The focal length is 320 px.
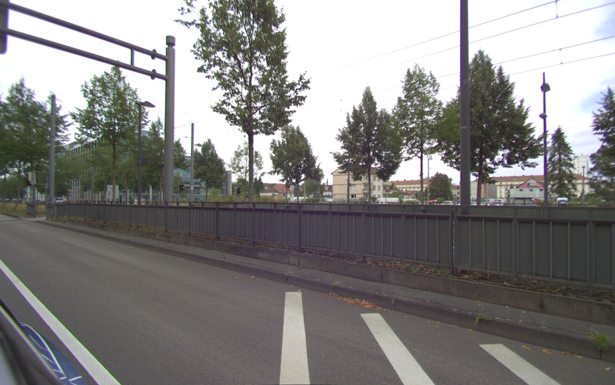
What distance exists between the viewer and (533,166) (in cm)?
2332

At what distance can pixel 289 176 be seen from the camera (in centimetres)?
3927

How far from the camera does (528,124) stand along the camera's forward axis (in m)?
24.3

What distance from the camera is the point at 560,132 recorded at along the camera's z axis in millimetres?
75792

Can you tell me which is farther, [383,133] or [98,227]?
[383,133]

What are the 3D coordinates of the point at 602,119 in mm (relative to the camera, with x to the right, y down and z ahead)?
(18373, -4287, 19615)

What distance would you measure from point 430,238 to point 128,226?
11.0 m

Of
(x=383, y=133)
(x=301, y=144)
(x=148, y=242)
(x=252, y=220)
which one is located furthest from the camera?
(x=383, y=133)

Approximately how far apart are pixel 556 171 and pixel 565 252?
90550mm

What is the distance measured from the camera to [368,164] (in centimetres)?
3174

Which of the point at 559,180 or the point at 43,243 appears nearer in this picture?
the point at 43,243

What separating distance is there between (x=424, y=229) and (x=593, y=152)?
96.3m

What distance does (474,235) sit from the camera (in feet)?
13.8

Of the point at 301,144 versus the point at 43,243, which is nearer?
the point at 43,243

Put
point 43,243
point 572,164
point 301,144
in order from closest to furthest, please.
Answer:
point 43,243 < point 301,144 < point 572,164

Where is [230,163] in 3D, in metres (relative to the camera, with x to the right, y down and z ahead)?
(-10.36, -3.90, 45.61)

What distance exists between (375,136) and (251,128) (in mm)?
23400

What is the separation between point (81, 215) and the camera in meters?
16.0

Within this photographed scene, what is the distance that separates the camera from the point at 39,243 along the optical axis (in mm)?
10936

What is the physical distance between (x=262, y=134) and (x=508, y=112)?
71.6 feet

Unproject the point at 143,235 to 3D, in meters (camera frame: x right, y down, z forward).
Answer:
(-5.29, 1.41, 10.59)

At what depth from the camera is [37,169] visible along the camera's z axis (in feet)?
90.9

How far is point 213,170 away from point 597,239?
49986mm
